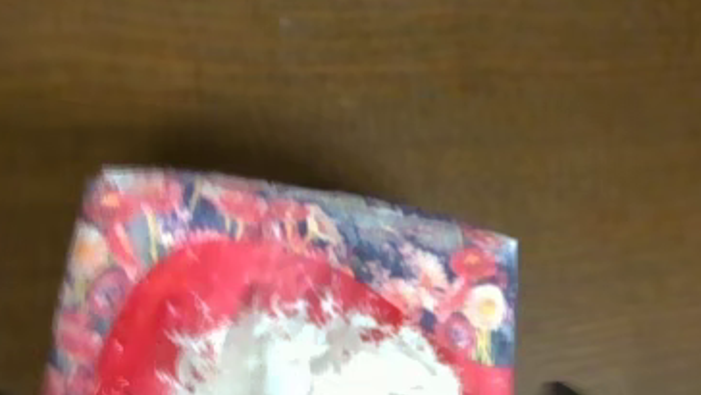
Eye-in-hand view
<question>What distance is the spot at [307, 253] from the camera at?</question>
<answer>164 millimeters</answer>
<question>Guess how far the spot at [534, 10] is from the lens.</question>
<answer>278 millimeters</answer>
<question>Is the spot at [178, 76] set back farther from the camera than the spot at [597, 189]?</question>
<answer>No</answer>
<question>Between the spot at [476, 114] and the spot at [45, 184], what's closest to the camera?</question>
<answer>The spot at [45, 184]</answer>
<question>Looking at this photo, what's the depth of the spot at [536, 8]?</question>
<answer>278 millimeters</answer>
